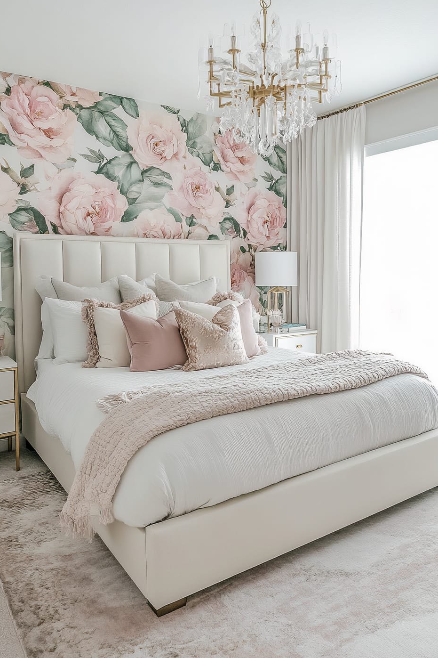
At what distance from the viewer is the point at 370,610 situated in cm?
172

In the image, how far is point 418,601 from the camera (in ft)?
5.81

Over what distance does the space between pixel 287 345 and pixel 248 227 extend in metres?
1.16

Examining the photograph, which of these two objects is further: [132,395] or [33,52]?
[33,52]

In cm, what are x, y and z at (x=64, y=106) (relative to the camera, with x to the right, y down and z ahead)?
(-111, -160, 348)

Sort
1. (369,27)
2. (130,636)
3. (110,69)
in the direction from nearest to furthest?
(130,636) → (369,27) → (110,69)

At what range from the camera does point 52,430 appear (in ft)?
8.43

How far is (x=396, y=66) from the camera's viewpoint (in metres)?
3.25

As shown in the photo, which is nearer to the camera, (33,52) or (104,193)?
(33,52)

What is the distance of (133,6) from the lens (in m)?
2.45

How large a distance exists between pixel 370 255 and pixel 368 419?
7.31ft

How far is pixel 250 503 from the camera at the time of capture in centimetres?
181

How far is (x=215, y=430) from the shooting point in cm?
182

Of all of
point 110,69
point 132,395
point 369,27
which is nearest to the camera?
point 132,395

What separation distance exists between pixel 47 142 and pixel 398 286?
9.43ft

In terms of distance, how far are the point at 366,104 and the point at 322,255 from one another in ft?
4.16

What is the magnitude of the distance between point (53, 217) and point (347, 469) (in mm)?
2637

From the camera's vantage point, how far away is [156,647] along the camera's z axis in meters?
1.56

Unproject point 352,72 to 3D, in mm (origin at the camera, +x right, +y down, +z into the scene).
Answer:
(924, -1777, 3370)

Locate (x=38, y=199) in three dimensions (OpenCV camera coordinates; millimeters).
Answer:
(-1278, -921, 3435)

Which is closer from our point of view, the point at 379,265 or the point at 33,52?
the point at 33,52

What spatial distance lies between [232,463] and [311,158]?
11.2 feet

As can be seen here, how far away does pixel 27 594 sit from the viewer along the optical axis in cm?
182
